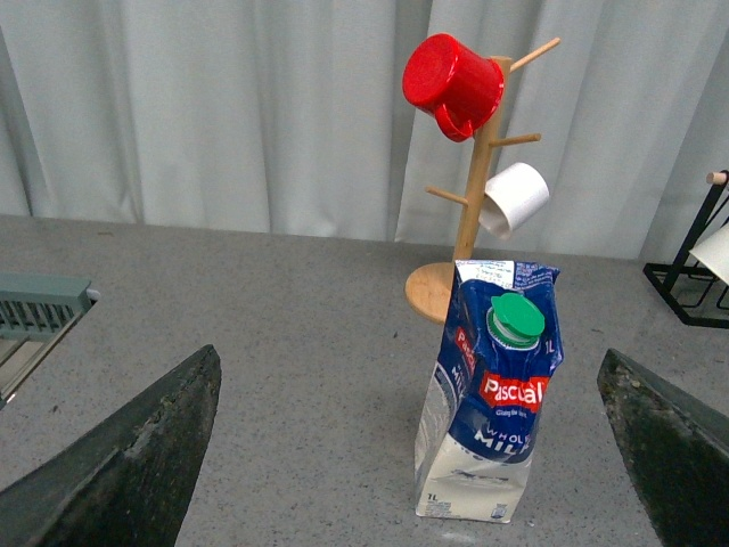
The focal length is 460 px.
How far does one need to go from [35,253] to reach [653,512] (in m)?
0.76

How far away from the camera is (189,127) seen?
62.9 centimetres

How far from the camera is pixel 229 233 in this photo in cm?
70.7

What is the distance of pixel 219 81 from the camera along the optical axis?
1.945ft

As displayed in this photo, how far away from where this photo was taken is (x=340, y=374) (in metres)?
0.47

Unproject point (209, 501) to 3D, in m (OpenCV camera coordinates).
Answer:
(-0.121, 0.172, 0.351)

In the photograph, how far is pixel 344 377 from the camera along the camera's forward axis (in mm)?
470

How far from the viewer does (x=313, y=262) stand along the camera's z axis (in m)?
0.65

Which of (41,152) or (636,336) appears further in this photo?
(41,152)

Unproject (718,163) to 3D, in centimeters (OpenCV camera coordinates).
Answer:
(50.9, -16.8, 64.8)

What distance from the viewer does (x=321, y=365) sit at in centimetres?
48.2

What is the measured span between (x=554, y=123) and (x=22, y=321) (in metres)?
0.74

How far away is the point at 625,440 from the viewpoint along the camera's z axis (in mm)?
90

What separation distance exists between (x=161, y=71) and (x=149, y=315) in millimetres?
320

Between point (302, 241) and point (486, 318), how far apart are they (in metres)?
0.47

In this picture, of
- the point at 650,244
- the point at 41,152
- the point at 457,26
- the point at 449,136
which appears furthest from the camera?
the point at 650,244

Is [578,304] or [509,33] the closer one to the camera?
[509,33]

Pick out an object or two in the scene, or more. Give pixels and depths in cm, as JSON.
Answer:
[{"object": "red mug", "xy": [452, 81], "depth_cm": 39.1}]
